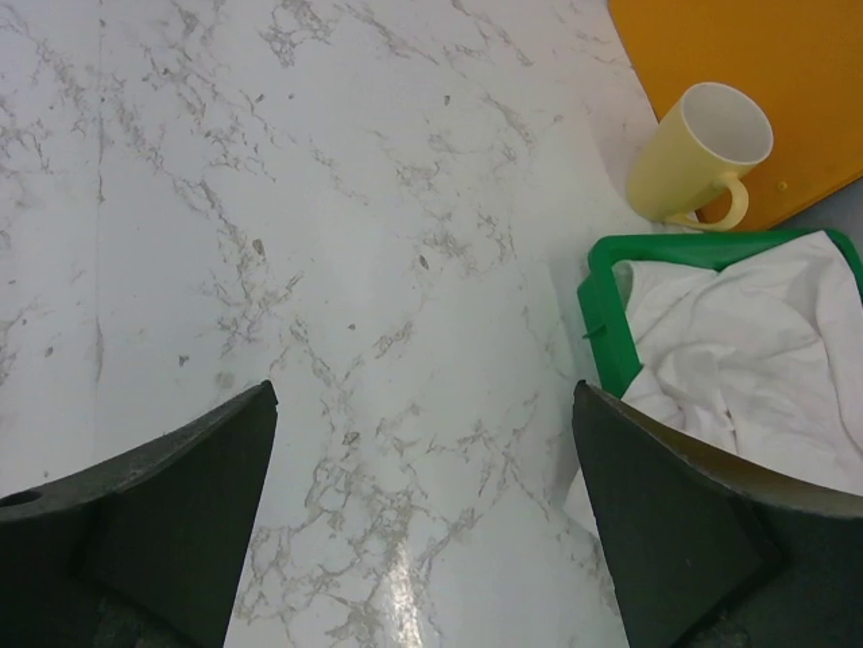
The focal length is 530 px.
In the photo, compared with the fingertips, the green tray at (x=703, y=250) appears higher.
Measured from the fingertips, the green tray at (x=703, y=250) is 0.358 meters away.
